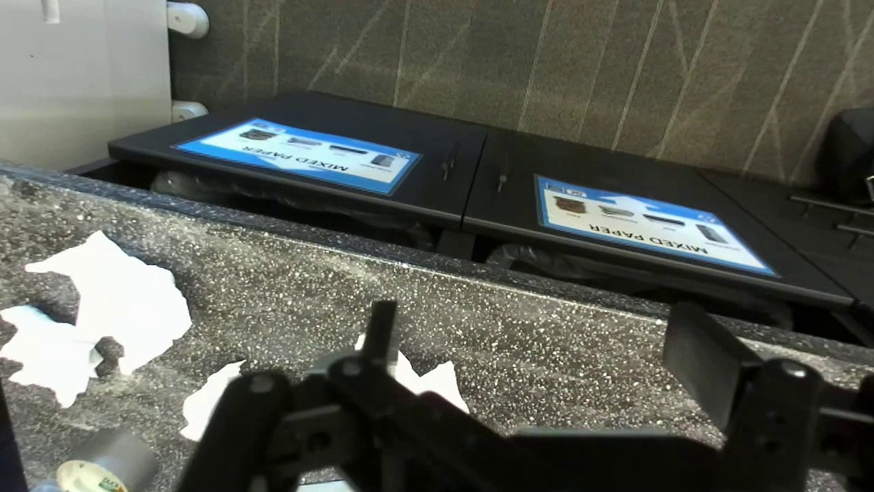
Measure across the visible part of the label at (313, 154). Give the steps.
Real span ≈ 28.1 cm
Edge pixels: (214, 133), (405, 174)
Span in the image = √((405 - 214)² + (174 - 133)²) = 195 px
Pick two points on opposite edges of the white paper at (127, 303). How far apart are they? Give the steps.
Real span ≈ 12.2 cm
Edge pixels: (76, 246), (167, 349)
Span in the image = √((167 - 76)² + (349 - 246)²) = 137 px
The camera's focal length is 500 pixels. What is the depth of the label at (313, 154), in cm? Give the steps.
Depth = focal length × real span / span in the image = 500 × 28.1 / 195 = 72.1 cm
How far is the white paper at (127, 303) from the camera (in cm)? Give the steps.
Depth = focal length × real span / span in the image = 500 × 12.2 / 137 = 44.5 cm
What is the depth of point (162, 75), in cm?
120.7
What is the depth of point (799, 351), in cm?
40.2
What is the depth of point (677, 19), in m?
1.072
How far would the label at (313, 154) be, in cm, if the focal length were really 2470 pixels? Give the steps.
Depth = focal length × real span / span in the image = 2470 × 28.1 / 195 = 355.9 cm
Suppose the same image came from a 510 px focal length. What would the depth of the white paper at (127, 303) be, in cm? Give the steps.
Depth = focal length × real span / span in the image = 510 × 12.2 / 137 = 45.4 cm
